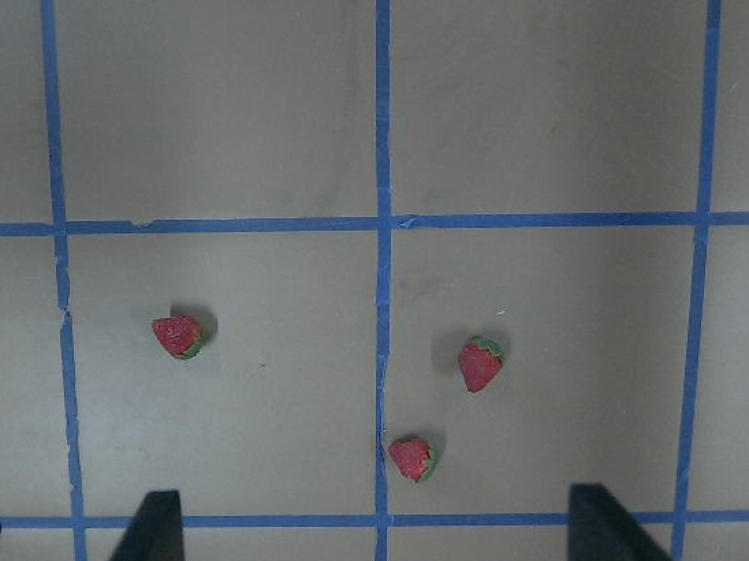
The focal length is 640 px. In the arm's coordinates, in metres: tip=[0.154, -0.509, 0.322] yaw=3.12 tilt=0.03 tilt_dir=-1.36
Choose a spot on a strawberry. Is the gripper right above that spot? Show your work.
Strawberry: at (480, 359)
Spot straight below the gripper: (346, 317)
Gap right in the image: about 0.096 m
Gap up in the image: about -0.029 m
Image right, in the arm's axes = (cos(yaw), sin(yaw)) = (cos(3.12), sin(3.12)) = (-1.000, 0.022)
Image up, in the arm's axes = (-sin(yaw), cos(yaw)) = (-0.022, -1.000)
Move = gap right * image right + gap up * image up = 0.096 * (-1.000, 0.022) + (-0.029) * (-0.022, -1.000) = (-0.095, 0.031) m
Goal = tip + move = (0.154, -0.509) + (-0.095, 0.031) = (0.059, -0.478) m
Distance to move = sqrt((-0.095)^2 + 0.031^2) = 0.100 m
Lined up (within 0.02 m)? 0.100 >= 0.02, so no
